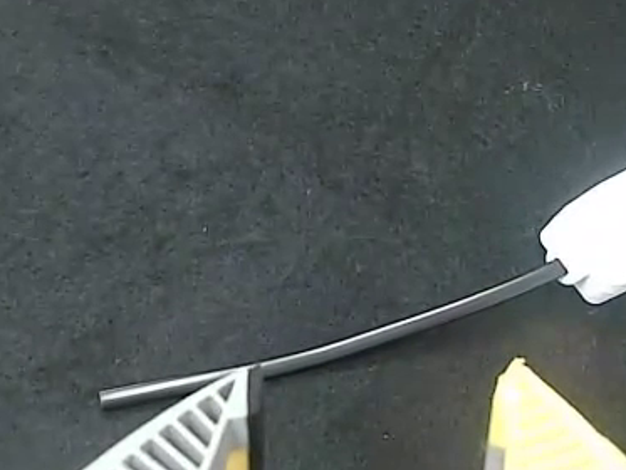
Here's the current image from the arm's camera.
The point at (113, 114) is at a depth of twenty-three centimetres.
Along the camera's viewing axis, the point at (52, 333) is nineteen centimetres out.
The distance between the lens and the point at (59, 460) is eighteen centimetres.
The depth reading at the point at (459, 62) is twenty-six centimetres.
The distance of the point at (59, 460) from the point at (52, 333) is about three centimetres.
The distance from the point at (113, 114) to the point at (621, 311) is sixteen centimetres.
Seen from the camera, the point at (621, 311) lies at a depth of twenty-three centimetres.
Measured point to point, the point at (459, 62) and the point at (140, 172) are eleven centimetres apart.
